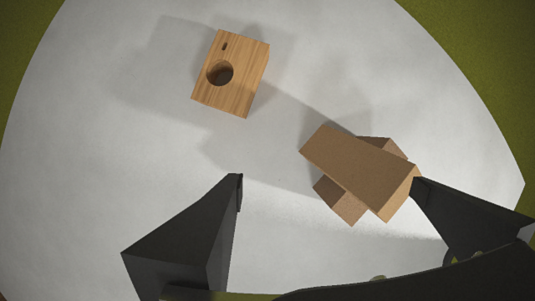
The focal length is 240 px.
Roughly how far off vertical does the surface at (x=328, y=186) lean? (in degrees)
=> 0
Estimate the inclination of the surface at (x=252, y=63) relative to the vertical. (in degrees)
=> 90
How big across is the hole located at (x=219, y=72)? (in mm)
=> 34
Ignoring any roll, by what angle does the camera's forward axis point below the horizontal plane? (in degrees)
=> 85
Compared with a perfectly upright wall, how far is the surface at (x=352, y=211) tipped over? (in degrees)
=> 90
